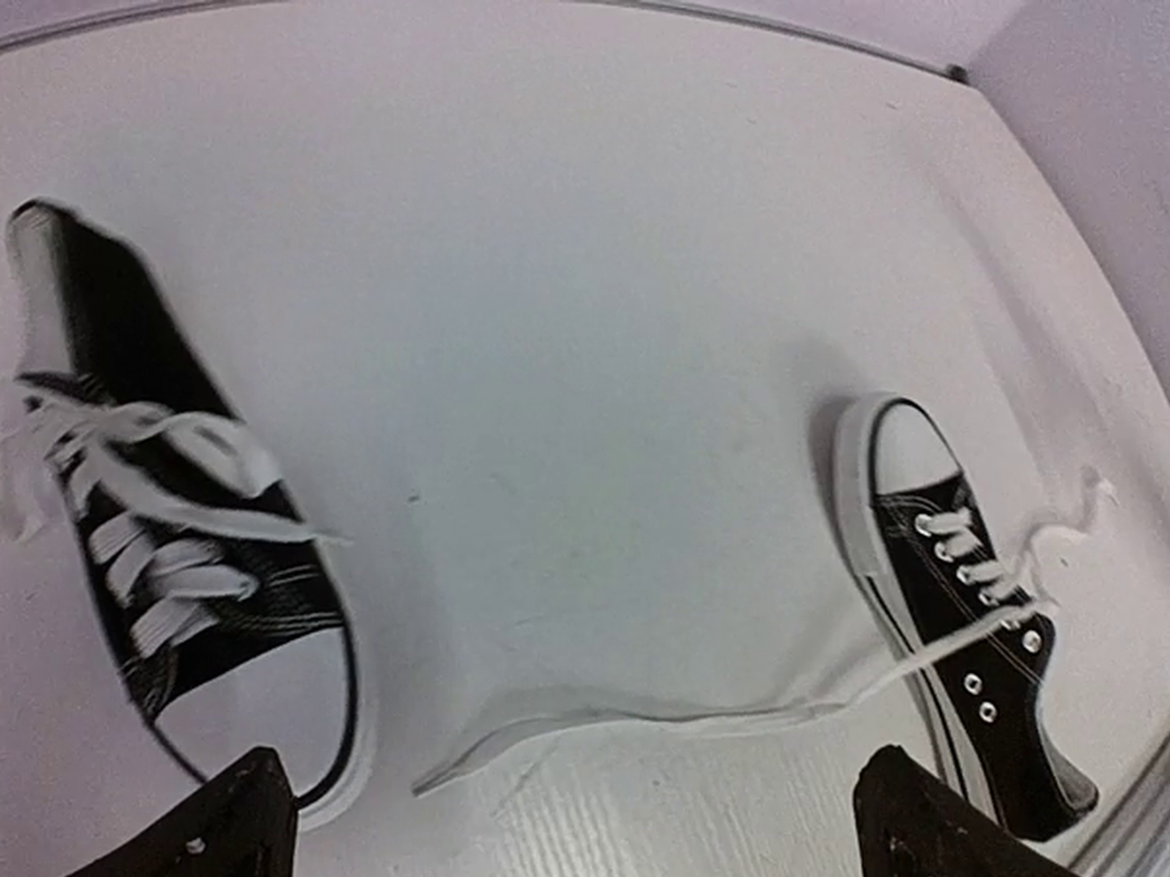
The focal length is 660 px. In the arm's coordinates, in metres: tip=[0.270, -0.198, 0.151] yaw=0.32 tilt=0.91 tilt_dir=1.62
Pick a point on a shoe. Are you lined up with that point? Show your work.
Shoe: at (928, 571)
Spot straight below the gripper: (449, 754)
Offset right in the picture: about 0.212 m
Offset up in the picture: about 0.074 m
Picture right, in the arm's axes = (cos(yaw), sin(yaw)) = (cos(0.32), sin(0.32)) = (0.949, 0.315)
Picture up, in the arm's axes = (-sin(yaw), cos(yaw)) = (-0.315, 0.949)
Move = offset right * picture right + offset up * picture up = 0.212 * (0.949, 0.315) + 0.074 * (-0.315, 0.949) = (0.178, 0.137) m
Target = tip + move = (0.270, -0.198) + (0.178, 0.137) = (0.448, -0.061) m
Length of the move = sqrt(0.178^2 + 0.137^2) = 0.225 m
Lined up (within 0.02 m)? 0.225 >= 0.02, so no
